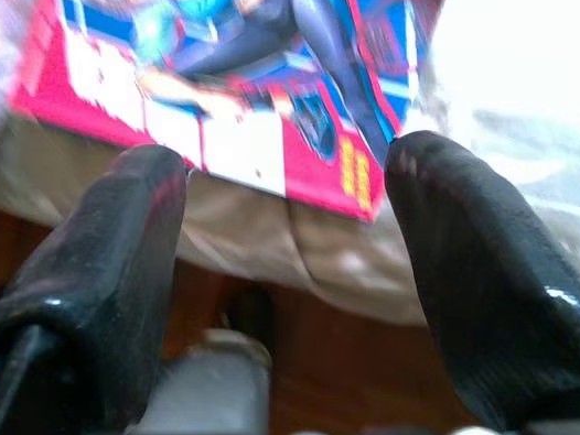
Input: Camera-to-spot at (572, 104) range in centimeters?
Output: 25.4 centimetres
Input: For this image, determine the depth of the spot at (278, 24). Report lengths in centimeters.
Output: 24.5 centimetres
Input: So how far away from us is the spot at (355, 30) in this picture in centimeters?
Output: 25.0 centimetres
Input: Report the depth value at the spot at (462, 373). Report lengths in centimeters.
Output: 7.1 centimetres
